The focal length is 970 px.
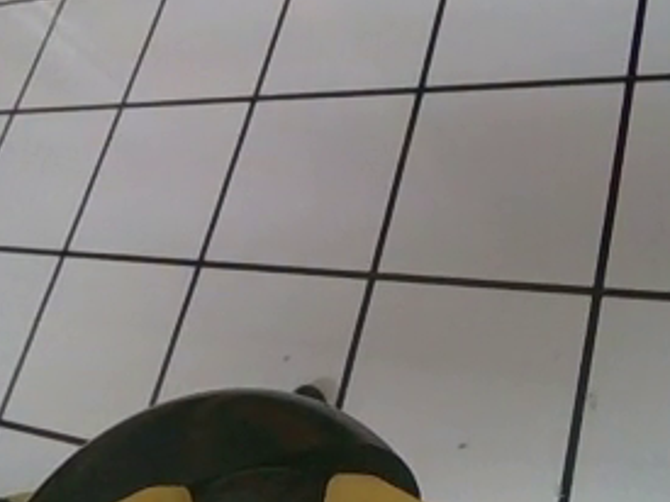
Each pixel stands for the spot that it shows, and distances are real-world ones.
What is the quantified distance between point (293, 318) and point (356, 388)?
0.05 metres

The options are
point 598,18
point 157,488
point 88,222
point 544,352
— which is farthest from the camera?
point 88,222

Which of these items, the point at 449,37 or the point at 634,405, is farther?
the point at 449,37

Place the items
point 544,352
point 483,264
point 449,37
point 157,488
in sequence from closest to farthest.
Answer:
point 157,488, point 544,352, point 483,264, point 449,37

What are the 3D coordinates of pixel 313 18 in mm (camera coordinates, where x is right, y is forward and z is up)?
(-13, 535, 131)

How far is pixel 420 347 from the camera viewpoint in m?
0.42

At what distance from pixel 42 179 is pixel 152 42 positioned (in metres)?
0.11

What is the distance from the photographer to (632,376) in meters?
0.37

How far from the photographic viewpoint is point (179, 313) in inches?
19.03

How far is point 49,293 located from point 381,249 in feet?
0.66

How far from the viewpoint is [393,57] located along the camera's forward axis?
0.49 metres

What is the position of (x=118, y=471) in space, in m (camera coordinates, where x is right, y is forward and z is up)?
(-0.023, 0.100, -0.023)

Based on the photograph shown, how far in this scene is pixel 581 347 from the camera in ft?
1.26

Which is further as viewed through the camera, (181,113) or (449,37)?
(181,113)

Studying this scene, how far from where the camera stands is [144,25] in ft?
1.98

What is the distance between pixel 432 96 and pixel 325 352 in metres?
0.14

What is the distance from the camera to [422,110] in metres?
0.47

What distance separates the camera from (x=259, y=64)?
53.8 cm

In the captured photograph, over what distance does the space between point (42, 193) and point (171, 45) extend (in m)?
0.12

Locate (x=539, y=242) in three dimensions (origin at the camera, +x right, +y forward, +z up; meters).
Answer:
(0.084, 0.412, 0.004)

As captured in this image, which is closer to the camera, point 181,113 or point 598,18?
point 598,18

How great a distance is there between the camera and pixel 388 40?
0.50 meters

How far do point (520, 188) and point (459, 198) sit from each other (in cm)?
2.8
